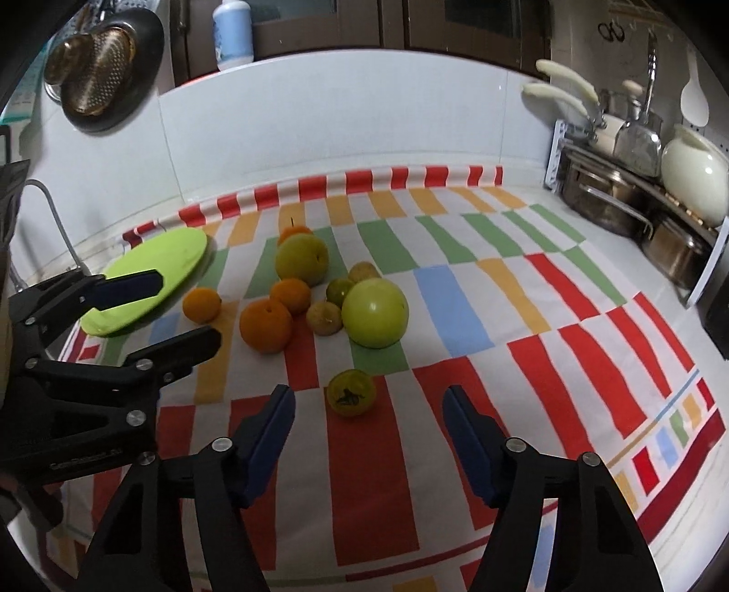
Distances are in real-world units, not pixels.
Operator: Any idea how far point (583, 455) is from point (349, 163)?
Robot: 0.46m.
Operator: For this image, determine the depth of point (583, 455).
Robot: 0.06m.
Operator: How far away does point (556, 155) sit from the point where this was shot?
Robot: 0.41m.
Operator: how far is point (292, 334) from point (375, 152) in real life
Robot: 0.34m.
